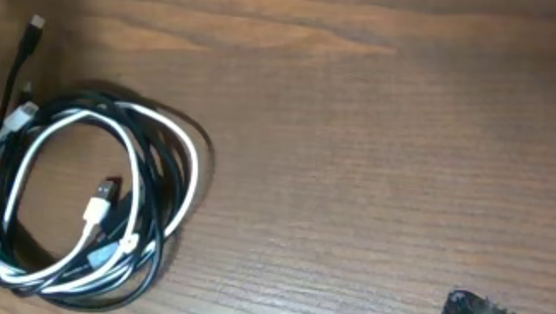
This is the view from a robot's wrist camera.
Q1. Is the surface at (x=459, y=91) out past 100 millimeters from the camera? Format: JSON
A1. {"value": true}

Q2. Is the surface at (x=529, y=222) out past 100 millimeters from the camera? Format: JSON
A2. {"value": true}

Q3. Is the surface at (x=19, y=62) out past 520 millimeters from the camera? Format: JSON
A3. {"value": false}

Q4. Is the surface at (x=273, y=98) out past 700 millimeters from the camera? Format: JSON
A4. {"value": false}

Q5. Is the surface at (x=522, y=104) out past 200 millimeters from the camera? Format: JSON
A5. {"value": true}

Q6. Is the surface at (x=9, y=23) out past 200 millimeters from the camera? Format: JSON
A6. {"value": true}

